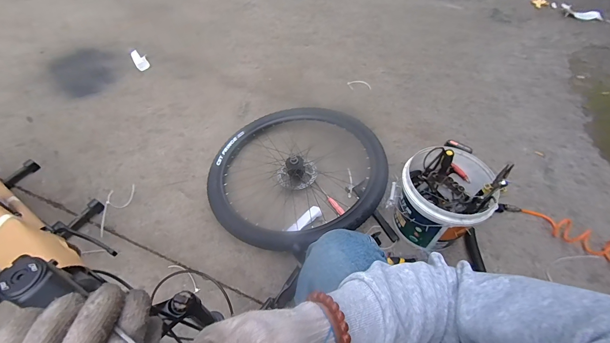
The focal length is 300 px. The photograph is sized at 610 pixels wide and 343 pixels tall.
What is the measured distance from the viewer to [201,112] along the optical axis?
4.676 ft

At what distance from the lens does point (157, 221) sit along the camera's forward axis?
3.510 ft

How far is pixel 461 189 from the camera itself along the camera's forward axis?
101.3cm

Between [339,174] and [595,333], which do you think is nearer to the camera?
[595,333]

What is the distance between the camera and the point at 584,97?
1.530 m

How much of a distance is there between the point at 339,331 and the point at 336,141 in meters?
0.977

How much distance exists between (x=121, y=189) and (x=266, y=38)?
4.231 feet

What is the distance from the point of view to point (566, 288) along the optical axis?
0.281 metres

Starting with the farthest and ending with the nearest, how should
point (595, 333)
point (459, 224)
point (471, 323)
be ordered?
point (459, 224) → point (471, 323) → point (595, 333)

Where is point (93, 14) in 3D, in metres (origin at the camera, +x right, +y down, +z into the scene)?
(-1.478, -1.099, 2.077)

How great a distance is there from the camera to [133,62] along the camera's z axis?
1.693 m

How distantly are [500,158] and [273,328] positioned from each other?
139.5cm

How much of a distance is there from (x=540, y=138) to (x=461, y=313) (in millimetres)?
1394

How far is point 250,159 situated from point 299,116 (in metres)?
0.290

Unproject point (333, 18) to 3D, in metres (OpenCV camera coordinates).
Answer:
(0.206, -1.093, 2.121)

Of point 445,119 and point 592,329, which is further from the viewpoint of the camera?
point 445,119

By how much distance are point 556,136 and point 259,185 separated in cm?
136.9

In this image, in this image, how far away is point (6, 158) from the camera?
124.4 centimetres

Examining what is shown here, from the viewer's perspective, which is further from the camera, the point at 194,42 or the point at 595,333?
the point at 194,42

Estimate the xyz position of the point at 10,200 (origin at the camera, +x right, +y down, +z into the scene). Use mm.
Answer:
(-808, 81, 817)

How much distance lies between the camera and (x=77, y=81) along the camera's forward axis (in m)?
1.586

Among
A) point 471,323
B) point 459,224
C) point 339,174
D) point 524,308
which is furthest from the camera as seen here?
point 339,174

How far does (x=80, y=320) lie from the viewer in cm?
19.9
